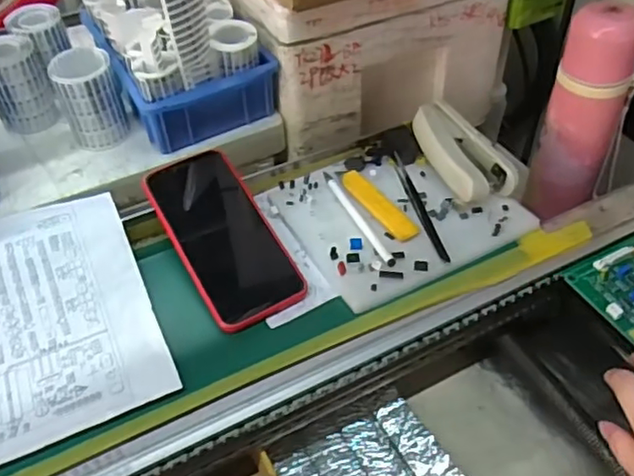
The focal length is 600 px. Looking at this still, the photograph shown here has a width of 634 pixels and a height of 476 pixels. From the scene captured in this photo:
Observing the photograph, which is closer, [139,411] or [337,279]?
[139,411]

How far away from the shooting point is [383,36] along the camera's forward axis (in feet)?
1.839

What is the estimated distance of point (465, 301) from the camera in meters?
0.482

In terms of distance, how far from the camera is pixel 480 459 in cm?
49.4

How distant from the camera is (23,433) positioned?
39.6 centimetres

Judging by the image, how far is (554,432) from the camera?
51.0cm

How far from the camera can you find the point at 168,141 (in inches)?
21.24

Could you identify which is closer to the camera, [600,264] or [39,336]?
[39,336]

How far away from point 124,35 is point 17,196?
0.553ft

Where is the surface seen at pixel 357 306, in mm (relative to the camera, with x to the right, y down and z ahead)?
(31, 53, 463)

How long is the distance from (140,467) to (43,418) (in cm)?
7.4

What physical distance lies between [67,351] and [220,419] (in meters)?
0.126

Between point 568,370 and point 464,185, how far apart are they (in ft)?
0.659

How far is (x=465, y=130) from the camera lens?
0.553m

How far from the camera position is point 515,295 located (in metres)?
0.491

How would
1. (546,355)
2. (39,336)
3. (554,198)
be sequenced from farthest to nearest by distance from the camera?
(554,198)
(546,355)
(39,336)

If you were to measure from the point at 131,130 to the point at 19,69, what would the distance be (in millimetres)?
107

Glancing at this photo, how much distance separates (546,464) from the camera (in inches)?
19.33

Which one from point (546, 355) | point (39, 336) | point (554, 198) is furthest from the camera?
point (554, 198)

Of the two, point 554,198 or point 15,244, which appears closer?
point 15,244

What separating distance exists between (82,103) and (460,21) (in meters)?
0.364

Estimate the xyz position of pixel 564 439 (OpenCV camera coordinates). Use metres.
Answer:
(0.208, 0.169, 0.505)

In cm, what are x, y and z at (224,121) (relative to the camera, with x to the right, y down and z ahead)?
(-8.6, -10.8, 55.7)
